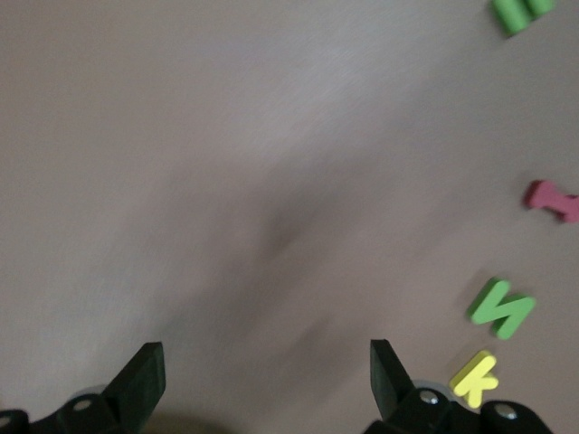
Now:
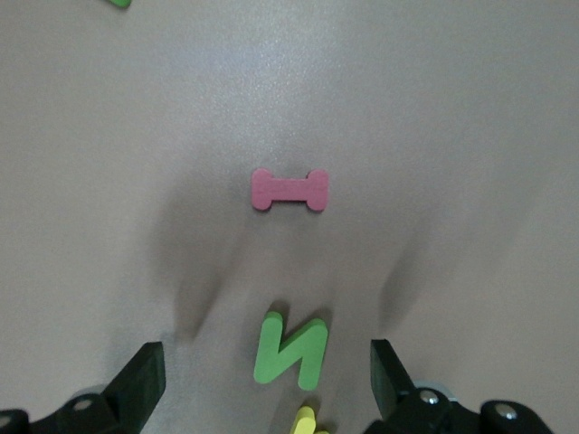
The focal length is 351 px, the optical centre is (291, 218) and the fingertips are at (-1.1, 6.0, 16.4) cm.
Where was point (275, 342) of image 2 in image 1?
[497, 299]
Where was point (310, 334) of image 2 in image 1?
[522, 302]
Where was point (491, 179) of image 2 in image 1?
out of view
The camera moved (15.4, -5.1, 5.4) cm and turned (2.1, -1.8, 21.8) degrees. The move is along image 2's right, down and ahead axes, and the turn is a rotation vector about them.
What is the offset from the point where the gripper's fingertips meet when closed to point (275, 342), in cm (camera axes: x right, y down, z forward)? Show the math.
In image 1: (497, 299)
Lens distortion: small
Without the rotation = (497, 299) rotated by (-2.1, 1.8, -21.8) degrees = (531, 227)
Shift in x = 531 - 275 = 256 px
Pixels from centre = 531 - 291 = 240 px
Depth = (focal length × move right - pixels from centre × move ahead) / shift = (351 × 15.4 - 240 × 5.4) / 256 = (5405.4 - 1296) / 256 = 4109.4 / 256 = 16.1 cm
Right of the camera = (x - centre x) × depth / focal length = (275 - 291) × 16.1 / 351 = -0.7 cm
Down from the camera = (y - centre y) × depth / focal length = (342 - 218) × 16.1 / 351 = 5.7 cm
From the fingertips = (right, down, depth) - fingertips = (-0.7, 5.7, 16.1) - (-1.1, 6.0, 16.4) = (0.4, -0.3, -0.3) cm
Between the fingers? yes
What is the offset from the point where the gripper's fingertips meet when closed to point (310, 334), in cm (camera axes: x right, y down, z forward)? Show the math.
In image 1: (522, 302)
Lens distortion: small
Without the rotation = (522, 302) rotated by (-2.1, 1.8, -21.8) degrees = (557, 221)
Shift in x = 557 - 310 = 247 px
Pixels from centre = 557 - 291 = 266 px
Depth = (focal length × move right - pixels from centre × move ahead) / shift = (351 × 15.4 - 266 × 5.4) / 247 = (5405.4 - 1436.4) / 247 = 3969 / 247 = 16.1 cm
Right of the camera = (x - centre x) × depth / focal length = (310 - 291) × 16.1 / 351 = 0.9 cm
Down from the camera = (y - centre y) × depth / focal length = (334 - 218) × 16.1 / 351 = 5.3 cm
From the fingertips = (right, down, depth) - fingertips = (0.9, 5.3, 16.1) - (-1.1, 6.0, 16.4) = (2.0, -0.7, -0.3) cm
Between the fingers? yes
